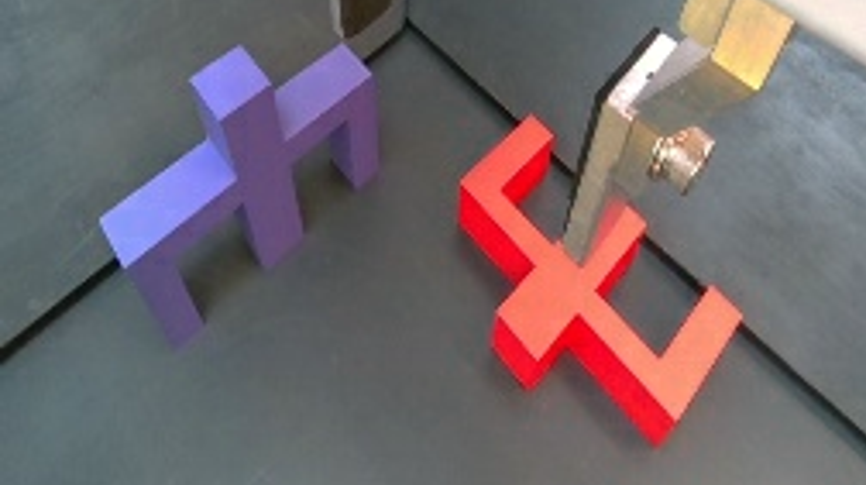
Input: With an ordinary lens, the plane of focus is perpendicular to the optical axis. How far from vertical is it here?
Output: 55 deg
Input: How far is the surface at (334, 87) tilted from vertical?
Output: 89 deg
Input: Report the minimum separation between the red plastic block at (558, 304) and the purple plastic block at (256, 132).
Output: 6 cm
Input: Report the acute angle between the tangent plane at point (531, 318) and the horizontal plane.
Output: 1 deg
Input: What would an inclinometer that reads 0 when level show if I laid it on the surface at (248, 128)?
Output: 90 deg
